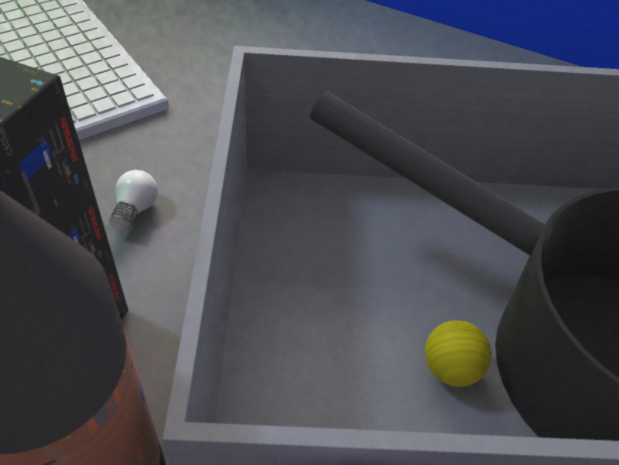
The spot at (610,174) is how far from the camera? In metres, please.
0.539 m.

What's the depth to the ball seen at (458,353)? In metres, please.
0.389 m.

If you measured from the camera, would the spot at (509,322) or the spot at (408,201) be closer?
The spot at (509,322).

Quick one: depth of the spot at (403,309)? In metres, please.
0.455 m.

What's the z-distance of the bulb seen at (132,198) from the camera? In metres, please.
0.482 m.

